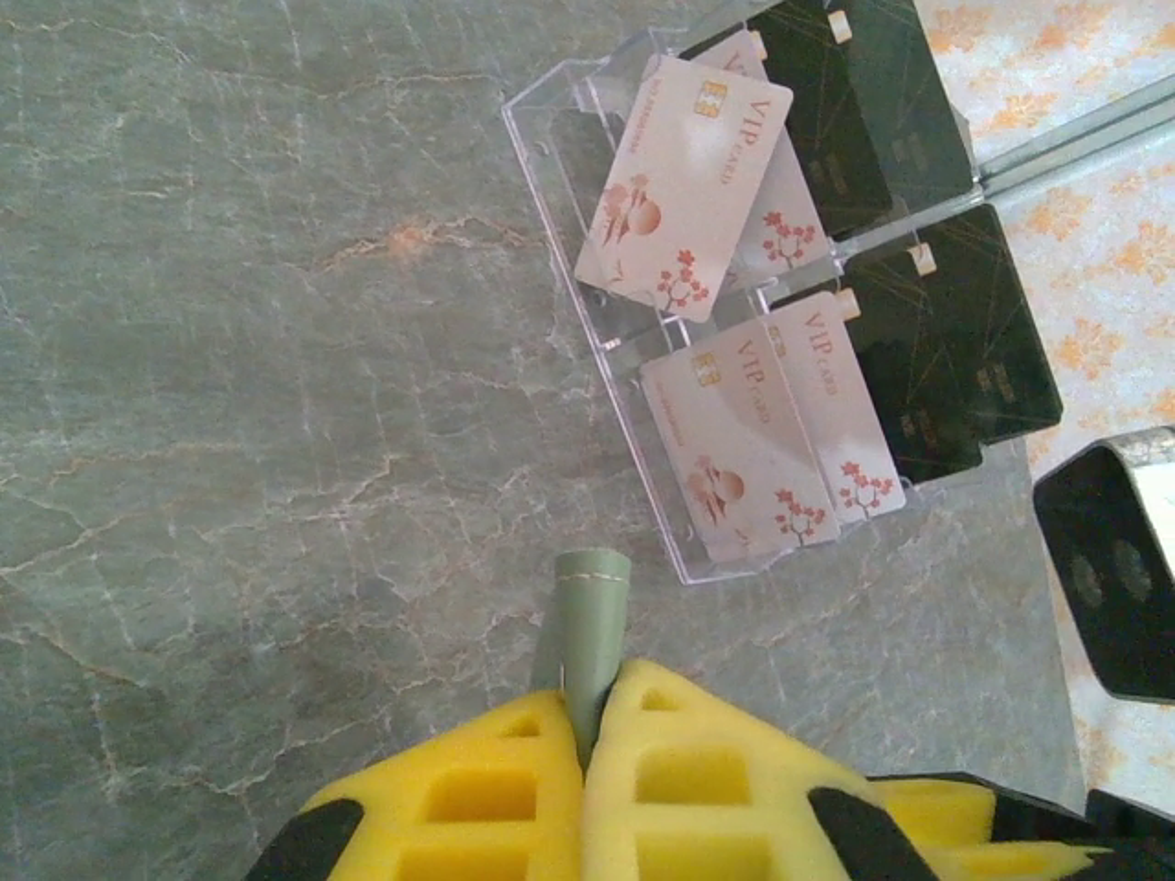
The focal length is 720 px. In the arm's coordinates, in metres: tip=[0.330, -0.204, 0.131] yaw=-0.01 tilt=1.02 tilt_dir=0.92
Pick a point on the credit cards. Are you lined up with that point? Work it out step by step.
Credit cards: at (683, 184)
Where the gripper would land, going straight down: (262, 690)
Offset right in the image ≈ 0.111 m
Offset up in the image ≈ 0.171 m
Image right, in the arm's axes = (cos(yaw), sin(yaw)) = (cos(-0.01), sin(-0.01)) = (1.000, -0.010)
Image up, in the arm's axes = (-sin(yaw), cos(yaw)) = (0.010, 1.000)
Move = offset right × image right + offset up × image up = 0.111 × (1.000, -0.010) + 0.171 × (0.010, 1.000) = (0.113, 0.170) m
Target = tip + move = (0.330, -0.204) + (0.113, 0.170) = (0.443, -0.034) m
Length of the move = √(0.113² + 0.170²) = 0.204 m
Lined up (within 0.02 m)? 0.204 ≥ 0.02, so no
